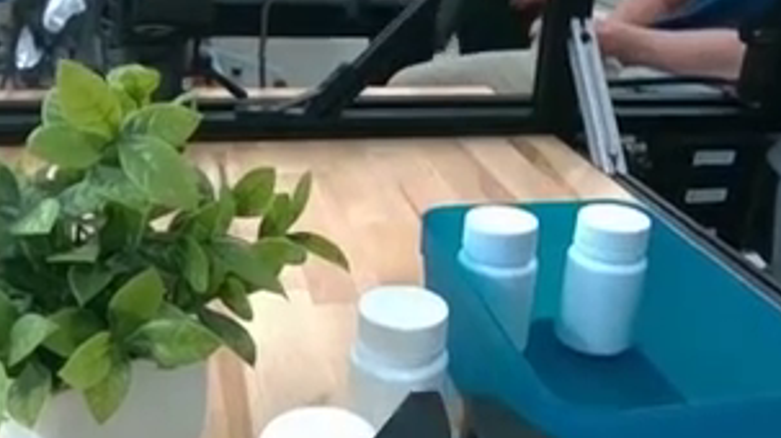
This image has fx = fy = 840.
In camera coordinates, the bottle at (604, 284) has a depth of 43.1 cm.
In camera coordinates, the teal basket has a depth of 29.2 cm.
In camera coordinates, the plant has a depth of 24.9 cm.
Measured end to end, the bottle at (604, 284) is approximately 8.2 cm.
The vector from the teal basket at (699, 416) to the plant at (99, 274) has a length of 20.7 cm.
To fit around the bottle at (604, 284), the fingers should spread 4.1 cm.
